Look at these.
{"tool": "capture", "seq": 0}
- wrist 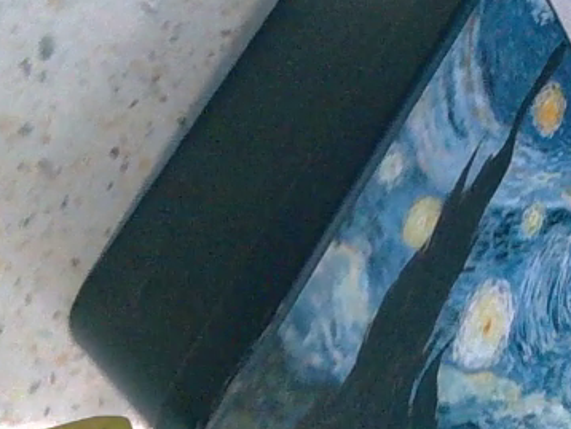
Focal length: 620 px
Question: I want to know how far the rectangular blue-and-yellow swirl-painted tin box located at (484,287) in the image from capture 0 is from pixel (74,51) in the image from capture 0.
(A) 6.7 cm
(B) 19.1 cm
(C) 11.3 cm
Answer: C

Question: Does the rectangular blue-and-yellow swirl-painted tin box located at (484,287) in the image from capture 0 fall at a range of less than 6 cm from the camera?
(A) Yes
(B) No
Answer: B

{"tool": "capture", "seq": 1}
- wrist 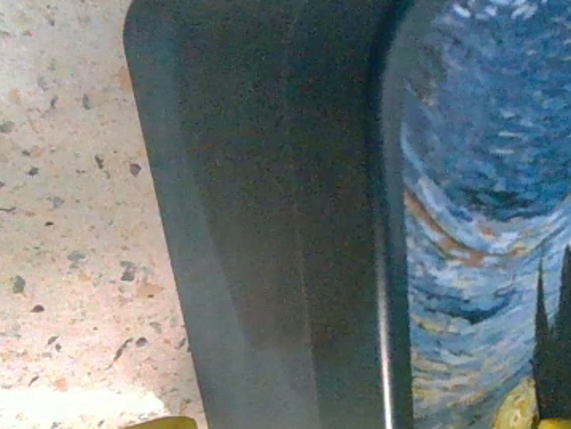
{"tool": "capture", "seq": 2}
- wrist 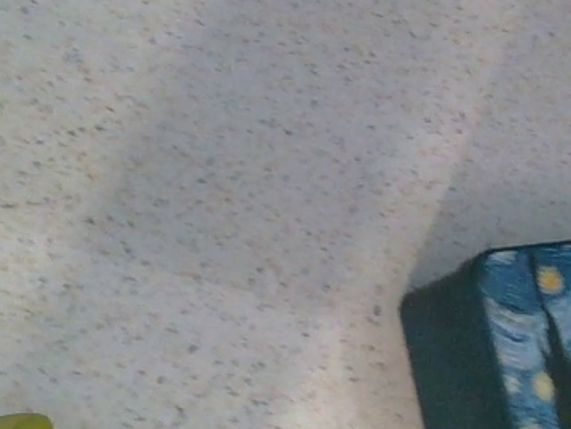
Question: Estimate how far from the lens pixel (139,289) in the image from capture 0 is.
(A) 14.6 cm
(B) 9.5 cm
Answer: A

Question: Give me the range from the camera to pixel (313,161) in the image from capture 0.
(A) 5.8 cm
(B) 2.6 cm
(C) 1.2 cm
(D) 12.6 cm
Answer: D

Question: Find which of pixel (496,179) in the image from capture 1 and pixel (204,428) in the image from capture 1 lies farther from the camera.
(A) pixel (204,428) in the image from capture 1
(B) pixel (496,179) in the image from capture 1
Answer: A

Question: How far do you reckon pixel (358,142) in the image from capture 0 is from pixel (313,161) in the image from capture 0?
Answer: 1.1 cm

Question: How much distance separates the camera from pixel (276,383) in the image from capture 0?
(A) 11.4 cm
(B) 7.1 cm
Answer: A

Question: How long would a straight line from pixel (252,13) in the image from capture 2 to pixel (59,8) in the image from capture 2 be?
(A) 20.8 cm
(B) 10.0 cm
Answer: B

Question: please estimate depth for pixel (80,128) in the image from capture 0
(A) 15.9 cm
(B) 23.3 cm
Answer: A

